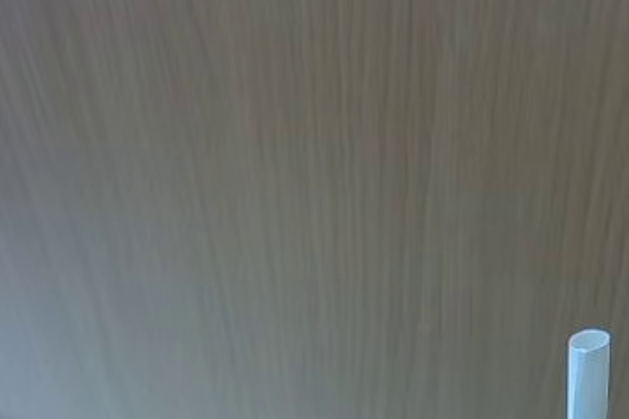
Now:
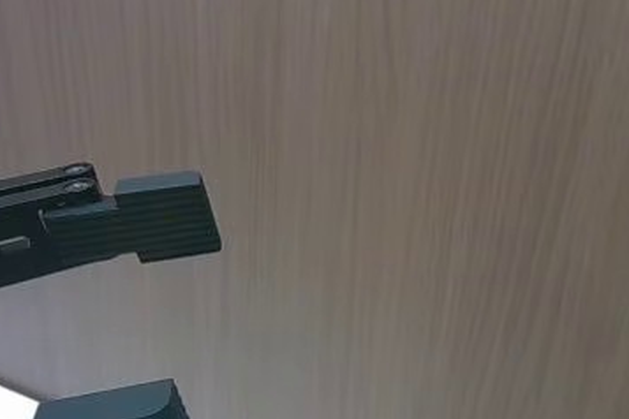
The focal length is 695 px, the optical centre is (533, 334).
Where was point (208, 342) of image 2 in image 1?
[96, 355]
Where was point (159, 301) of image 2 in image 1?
[36, 315]
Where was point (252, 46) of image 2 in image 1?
[47, 36]
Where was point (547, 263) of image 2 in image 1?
[419, 276]
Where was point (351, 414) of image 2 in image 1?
out of view
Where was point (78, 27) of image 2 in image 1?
out of view
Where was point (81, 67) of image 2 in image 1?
out of view
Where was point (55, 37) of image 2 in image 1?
out of view
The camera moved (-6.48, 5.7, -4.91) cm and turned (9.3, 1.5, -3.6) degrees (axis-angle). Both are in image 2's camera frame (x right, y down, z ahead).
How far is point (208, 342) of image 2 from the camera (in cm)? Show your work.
Same point in image 1: (96, 355)
Lens distortion: small
Without the rotation = (96, 355) rotated by (-9.3, -1.5, 3.6) degrees = (59, 441)
Shift in x = 59 − 208 = -149 px
Pixels from centre = 59 − 533 = -474 px
Depth = (focal length × move right − pixels from centre × move ahead) / shift = (695 × (-6.48) − (-474) × (-4.91)) / (-149) = (-4503.6 − 2327.34) / (-149) = -6830.94 / (-149) = 45.8 cm
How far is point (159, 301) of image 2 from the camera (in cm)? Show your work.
Same point in image 1: (36, 315)
Lens distortion: too large to triangulate
Estimated depth ≈ 45.2 cm
